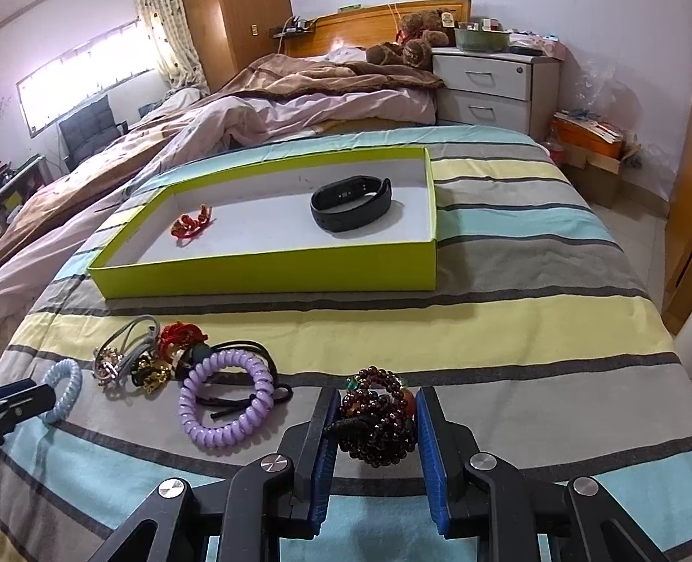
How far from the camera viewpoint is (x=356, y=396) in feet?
0.36

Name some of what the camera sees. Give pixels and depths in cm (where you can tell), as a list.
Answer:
- black wristband (352, 203)
- lime green box (271, 267): 19.6 cm
- gold chain (146, 359)
- rumpled duvet (244, 117): 83.0 cm
- purple spiral hair tie (227, 400)
- white nightstand (494, 86): 98.9 cm

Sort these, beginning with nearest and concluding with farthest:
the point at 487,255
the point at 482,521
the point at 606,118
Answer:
1. the point at 482,521
2. the point at 487,255
3. the point at 606,118

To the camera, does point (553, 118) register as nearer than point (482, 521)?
No

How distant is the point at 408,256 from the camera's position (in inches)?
6.96

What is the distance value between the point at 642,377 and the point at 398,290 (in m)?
0.15

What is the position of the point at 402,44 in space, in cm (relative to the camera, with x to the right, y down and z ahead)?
(22.6, -108.5, 127.2)

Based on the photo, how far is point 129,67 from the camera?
6.705 ft

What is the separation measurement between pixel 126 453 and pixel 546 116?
1506 millimetres

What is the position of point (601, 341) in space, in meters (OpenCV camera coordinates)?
(0.133, 0.029, 0.141)

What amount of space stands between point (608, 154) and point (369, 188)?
128.3cm

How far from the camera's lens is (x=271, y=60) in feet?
6.28

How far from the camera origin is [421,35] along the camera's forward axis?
3.810ft

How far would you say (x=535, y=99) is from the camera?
0.96 m

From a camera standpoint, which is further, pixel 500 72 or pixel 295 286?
pixel 500 72

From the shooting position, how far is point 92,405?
16.8cm

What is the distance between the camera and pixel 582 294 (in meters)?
0.17

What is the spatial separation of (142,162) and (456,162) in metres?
0.92
